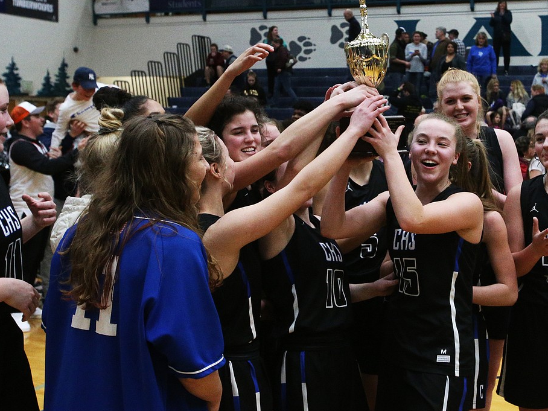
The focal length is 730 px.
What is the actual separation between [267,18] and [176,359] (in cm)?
1759

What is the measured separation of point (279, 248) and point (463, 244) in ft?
2.15

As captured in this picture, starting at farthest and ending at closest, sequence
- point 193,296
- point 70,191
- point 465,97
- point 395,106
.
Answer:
point 395,106, point 70,191, point 465,97, point 193,296

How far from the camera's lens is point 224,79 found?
2.99m

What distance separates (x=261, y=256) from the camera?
2603mm

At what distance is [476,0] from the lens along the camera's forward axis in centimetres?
1654

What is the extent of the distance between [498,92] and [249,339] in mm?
11476

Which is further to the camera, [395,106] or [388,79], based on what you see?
[388,79]

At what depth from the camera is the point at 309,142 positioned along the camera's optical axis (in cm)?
267

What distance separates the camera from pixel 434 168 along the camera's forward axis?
2.61m

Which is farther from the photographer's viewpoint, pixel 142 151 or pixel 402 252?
pixel 402 252

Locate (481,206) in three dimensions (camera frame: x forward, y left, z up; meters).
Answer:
(2.54, -0.73, 0.00)

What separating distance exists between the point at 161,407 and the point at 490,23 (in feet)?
47.9

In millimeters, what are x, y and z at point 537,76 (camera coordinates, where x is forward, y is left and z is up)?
(13278, -4821, 2363)

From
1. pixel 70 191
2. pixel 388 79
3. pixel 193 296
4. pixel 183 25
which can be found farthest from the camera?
pixel 183 25

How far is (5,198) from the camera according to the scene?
2.53 m

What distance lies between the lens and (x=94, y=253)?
1.84 metres

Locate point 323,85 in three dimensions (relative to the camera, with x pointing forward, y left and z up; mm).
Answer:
(17037, -1150, 2805)

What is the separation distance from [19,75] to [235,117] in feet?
55.9

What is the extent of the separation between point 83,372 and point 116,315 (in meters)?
0.18

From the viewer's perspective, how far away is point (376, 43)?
2.82m

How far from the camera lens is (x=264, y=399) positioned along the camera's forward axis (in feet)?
7.99

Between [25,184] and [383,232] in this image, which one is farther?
[25,184]
